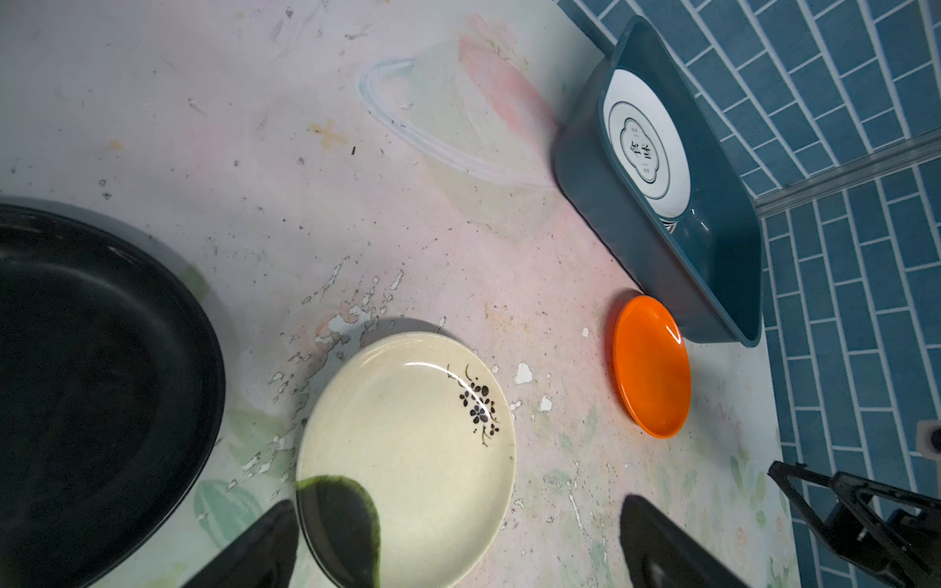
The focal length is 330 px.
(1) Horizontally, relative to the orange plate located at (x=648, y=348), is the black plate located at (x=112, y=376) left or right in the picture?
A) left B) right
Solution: A
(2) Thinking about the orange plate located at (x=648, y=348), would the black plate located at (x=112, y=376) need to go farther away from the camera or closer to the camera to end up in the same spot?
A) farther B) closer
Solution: A
